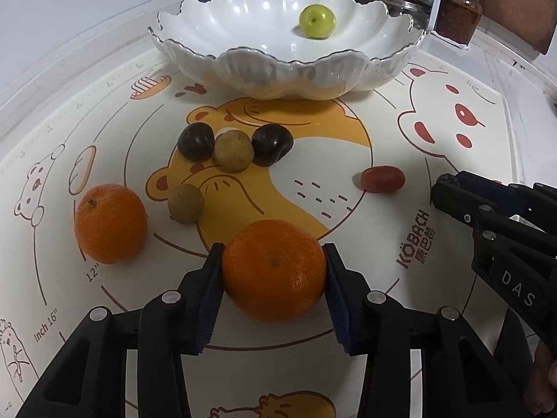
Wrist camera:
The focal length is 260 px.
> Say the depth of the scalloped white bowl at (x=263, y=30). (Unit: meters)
0.308
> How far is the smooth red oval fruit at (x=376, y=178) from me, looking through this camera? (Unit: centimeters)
15.3
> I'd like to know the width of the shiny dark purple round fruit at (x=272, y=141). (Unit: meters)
0.027
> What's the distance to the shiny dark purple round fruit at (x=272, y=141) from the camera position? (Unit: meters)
0.161
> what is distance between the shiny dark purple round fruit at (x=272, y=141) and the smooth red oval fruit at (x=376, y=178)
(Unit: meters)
0.070
